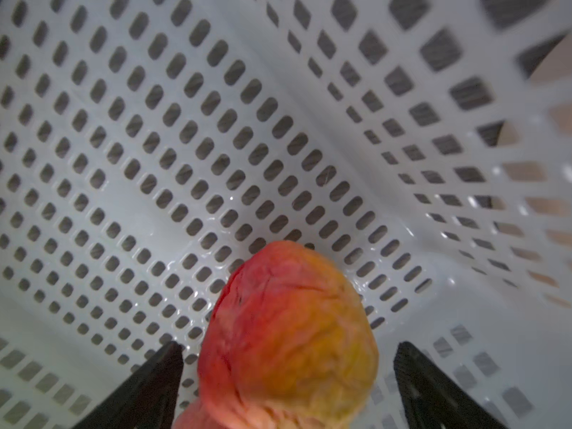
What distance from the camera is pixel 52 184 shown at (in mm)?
123

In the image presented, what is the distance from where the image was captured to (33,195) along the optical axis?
0.12m

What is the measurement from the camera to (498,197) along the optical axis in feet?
0.22

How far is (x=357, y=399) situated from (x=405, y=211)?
0.240ft

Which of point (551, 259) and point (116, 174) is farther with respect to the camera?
point (116, 174)

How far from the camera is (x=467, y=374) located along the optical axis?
0.11m

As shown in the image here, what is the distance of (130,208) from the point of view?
122 mm

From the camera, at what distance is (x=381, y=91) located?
0.07 meters

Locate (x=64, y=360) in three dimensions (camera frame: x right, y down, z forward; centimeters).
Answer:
(-13.2, 8.1, 14.8)

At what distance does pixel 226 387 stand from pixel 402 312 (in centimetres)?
9.4

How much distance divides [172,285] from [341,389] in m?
0.10

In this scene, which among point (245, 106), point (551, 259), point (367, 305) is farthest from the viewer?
point (367, 305)

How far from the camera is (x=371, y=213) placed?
0.377ft

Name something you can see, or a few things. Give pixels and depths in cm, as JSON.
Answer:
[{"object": "wrinkly round peach", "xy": [284, 308], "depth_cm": 7.8}, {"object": "perforated white basket", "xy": [150, 148], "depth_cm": 11.2}]

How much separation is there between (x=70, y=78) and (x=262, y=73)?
0.273 ft

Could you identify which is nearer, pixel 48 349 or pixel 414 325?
pixel 414 325

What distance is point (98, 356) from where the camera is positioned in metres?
0.15

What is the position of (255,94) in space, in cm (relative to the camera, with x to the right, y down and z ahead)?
(-1.3, -4.8, 10.4)
